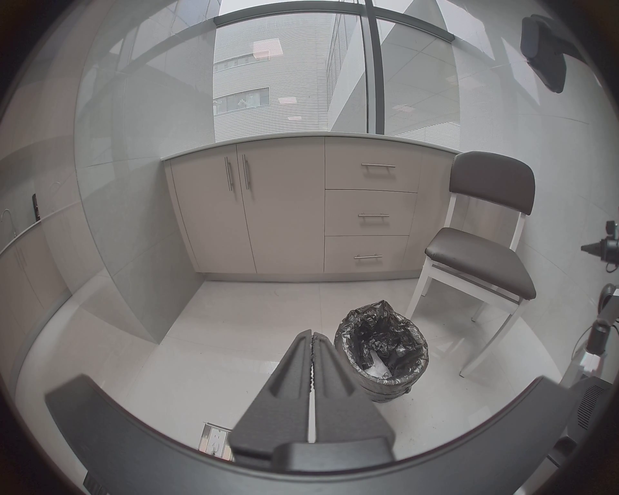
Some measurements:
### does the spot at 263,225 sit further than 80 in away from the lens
no

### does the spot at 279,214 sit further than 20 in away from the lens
yes

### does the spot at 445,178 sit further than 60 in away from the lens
no

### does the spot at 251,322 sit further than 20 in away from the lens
yes

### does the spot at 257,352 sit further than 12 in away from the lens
yes

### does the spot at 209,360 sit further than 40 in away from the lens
no

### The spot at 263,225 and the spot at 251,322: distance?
approximately 18.8 in

